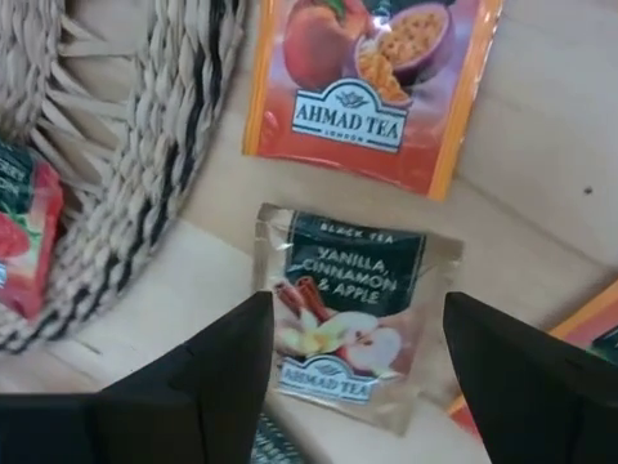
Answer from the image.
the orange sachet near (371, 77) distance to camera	117 mm.
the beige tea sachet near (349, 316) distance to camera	140 mm.
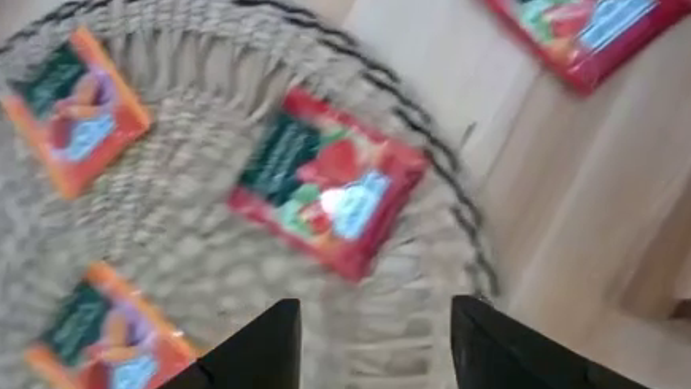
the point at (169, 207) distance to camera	261 mm.
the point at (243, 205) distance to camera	245 mm.
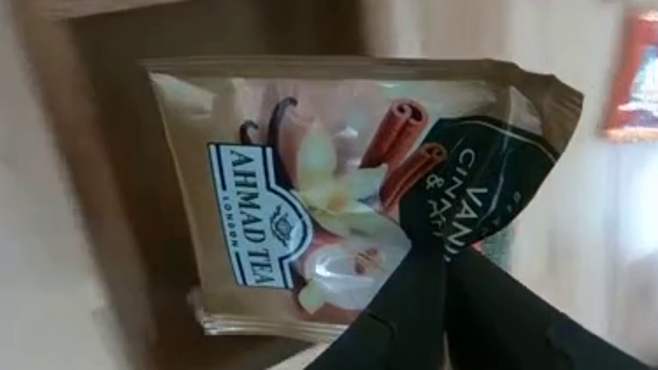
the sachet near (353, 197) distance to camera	101 mm.
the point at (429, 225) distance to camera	100 mm.
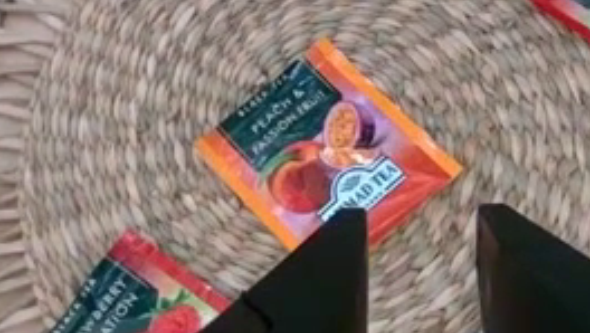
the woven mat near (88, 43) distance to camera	310 mm.
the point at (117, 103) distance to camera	297 mm.
